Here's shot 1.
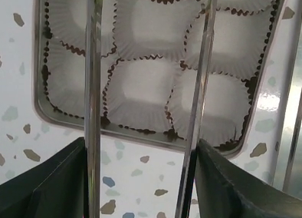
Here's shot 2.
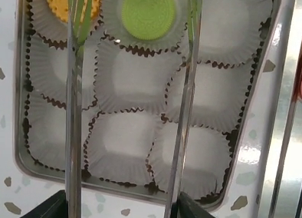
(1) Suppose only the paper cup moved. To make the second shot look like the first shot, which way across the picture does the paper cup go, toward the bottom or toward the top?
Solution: Toward the top
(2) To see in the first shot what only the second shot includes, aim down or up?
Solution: Up
